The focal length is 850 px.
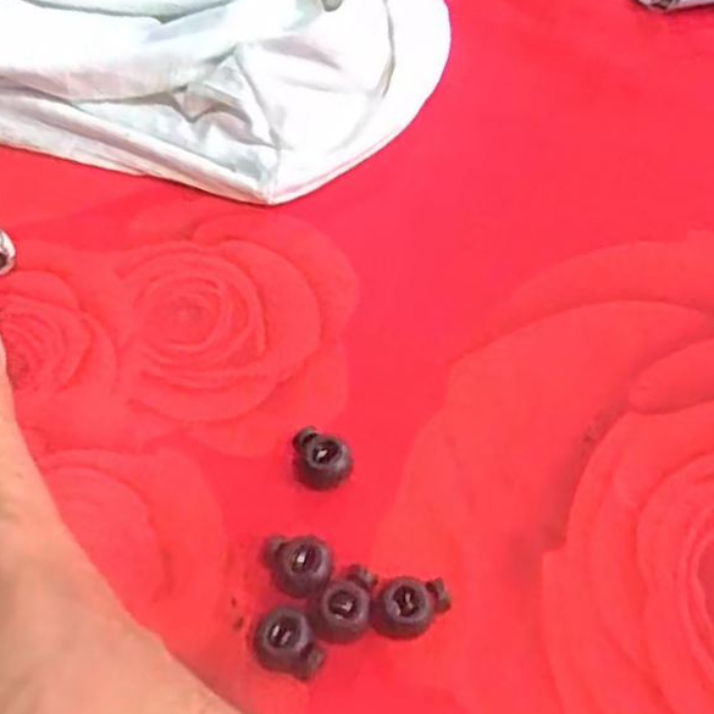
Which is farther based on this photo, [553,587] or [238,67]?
[238,67]

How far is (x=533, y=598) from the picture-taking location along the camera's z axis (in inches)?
9.46

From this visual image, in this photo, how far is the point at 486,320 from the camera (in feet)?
0.953

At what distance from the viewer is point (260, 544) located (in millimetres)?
255

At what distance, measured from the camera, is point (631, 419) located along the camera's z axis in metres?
0.266

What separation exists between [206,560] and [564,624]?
101mm

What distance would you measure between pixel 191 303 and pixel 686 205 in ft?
0.608

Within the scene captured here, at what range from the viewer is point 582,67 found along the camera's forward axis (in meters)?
0.358

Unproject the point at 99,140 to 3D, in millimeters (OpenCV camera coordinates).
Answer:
(-99, -84, 332)

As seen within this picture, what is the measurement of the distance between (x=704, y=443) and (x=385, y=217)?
0.459 ft

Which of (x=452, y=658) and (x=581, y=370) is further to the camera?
(x=581, y=370)

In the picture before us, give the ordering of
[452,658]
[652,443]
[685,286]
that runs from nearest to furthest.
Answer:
[452,658], [652,443], [685,286]

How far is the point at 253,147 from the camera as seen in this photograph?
1.048ft

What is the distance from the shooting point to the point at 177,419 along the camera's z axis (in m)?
0.279

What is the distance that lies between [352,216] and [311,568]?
137mm

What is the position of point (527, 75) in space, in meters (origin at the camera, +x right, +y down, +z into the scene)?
(0.074, -0.123, 0.358)

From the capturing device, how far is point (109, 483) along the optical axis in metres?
0.266

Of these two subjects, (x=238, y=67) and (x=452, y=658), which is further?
(x=238, y=67)

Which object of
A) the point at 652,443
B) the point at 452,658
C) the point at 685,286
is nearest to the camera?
the point at 452,658

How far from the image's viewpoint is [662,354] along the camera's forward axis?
0.278m

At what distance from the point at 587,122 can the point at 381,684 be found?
0.745 ft

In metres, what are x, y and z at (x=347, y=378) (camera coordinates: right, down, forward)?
(-0.003, 0.007, 0.281)

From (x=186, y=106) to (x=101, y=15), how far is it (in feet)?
0.210
